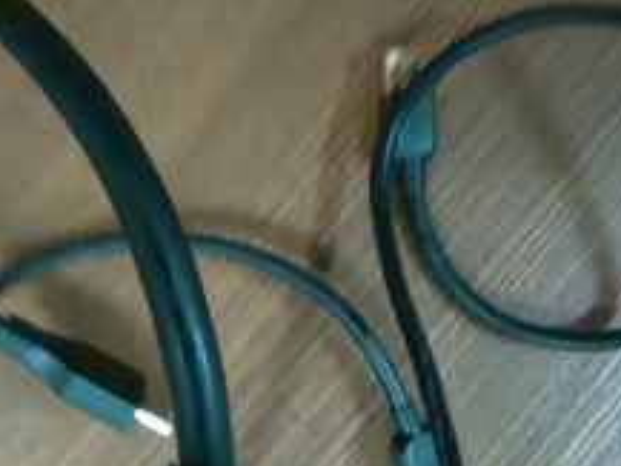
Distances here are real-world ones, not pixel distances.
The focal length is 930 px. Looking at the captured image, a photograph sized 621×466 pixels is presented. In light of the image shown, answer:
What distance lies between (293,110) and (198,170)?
0.108ft

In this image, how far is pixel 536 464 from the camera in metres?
0.274

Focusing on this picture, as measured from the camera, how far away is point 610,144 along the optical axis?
28.6cm

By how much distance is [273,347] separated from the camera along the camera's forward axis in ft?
0.871

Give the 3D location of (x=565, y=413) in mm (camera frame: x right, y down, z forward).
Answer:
(72, 51, 277)

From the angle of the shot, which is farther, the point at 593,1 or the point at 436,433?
the point at 593,1

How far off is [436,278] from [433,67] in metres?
0.061

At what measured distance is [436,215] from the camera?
276 millimetres

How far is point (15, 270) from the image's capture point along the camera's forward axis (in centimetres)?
25.5

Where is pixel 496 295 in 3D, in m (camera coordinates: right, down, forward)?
(0.053, 0.018, 0.277)

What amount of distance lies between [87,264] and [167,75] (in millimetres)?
60

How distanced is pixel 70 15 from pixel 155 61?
0.029 meters

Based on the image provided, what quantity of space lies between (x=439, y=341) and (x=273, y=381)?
0.161ft

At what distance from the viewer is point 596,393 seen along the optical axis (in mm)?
279

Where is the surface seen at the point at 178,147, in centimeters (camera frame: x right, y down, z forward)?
(-3.9, -2.5, 26.7)

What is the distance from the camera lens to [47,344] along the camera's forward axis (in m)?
0.253

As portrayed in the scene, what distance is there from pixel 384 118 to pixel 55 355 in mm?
116

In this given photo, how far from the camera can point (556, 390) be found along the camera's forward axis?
277mm

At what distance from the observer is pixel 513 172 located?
0.281 meters
